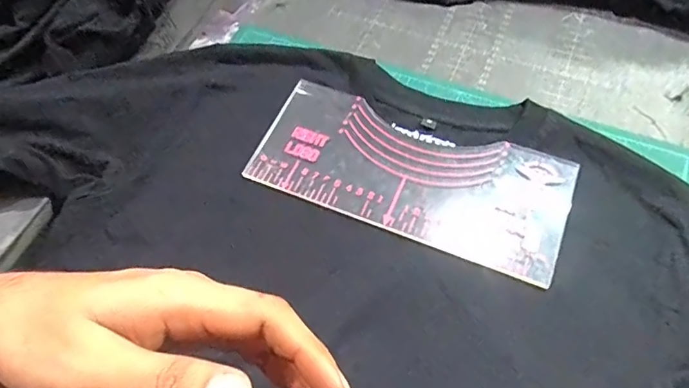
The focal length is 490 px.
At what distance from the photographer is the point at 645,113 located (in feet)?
1.48

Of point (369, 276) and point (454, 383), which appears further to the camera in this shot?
point (369, 276)

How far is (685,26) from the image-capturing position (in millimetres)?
497

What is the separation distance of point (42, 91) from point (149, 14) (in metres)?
0.13

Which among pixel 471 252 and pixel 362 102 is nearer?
pixel 471 252

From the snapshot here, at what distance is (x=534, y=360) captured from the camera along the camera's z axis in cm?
33.3

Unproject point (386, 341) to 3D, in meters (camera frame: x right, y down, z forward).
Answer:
(0.029, 0.102, 0.343)

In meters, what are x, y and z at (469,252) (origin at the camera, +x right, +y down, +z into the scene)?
(0.096, 0.045, 0.378)

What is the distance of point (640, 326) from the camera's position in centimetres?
34.1

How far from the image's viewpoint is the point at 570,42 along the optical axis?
19.63 inches

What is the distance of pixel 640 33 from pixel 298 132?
36.7 centimetres

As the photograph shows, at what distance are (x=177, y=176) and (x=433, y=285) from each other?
0.24 m

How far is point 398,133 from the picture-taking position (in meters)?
0.44

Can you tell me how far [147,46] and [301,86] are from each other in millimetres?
164

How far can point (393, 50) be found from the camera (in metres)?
0.50

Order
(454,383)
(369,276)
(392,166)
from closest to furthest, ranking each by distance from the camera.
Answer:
1. (454,383)
2. (369,276)
3. (392,166)

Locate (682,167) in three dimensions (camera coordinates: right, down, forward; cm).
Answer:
(28.5, -2.2, 41.5)

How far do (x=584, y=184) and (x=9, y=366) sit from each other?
1.292 ft

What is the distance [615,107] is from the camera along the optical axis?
45.8 centimetres

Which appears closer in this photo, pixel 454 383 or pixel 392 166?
pixel 454 383

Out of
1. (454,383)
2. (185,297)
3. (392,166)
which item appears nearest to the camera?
(185,297)

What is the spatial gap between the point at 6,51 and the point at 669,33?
0.66 metres

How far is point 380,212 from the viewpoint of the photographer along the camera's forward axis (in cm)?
39.4
